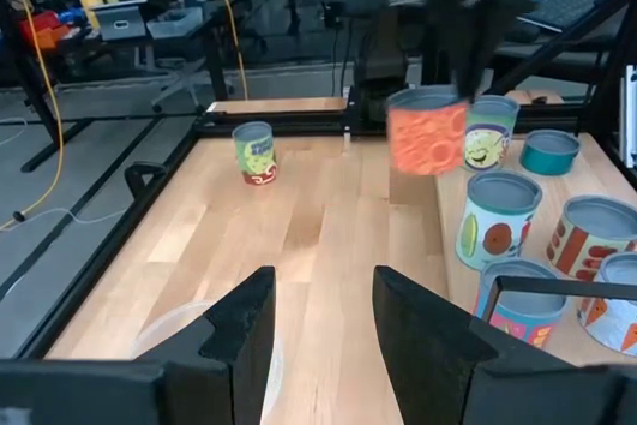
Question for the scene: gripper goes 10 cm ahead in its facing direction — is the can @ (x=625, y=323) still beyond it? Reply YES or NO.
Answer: YES
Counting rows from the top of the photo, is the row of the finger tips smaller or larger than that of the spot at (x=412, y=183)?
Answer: larger
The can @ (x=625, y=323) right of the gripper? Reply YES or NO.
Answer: YES
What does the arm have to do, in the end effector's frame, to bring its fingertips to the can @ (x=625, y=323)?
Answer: 25.7 cm to the right / 13.1 cm down / 16.0 cm forward
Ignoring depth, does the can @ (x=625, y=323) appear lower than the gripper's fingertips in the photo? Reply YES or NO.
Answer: YES
